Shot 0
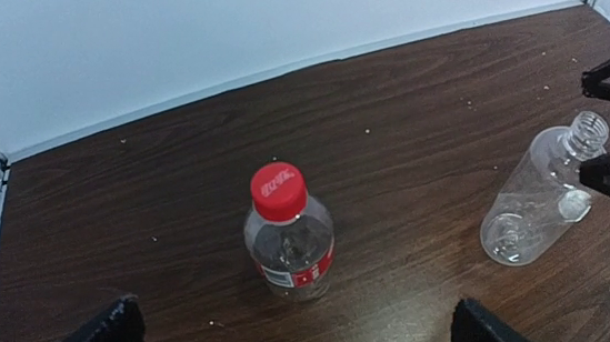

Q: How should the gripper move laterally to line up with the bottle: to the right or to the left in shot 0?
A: right
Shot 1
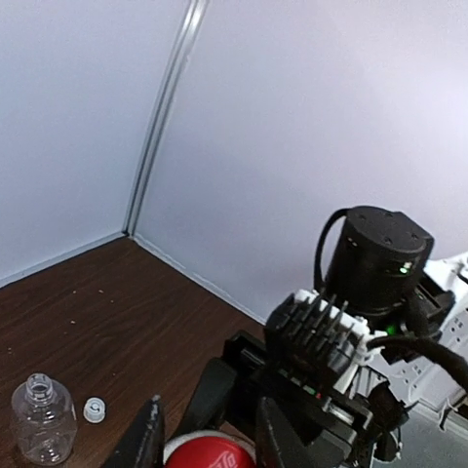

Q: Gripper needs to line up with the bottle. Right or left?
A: left
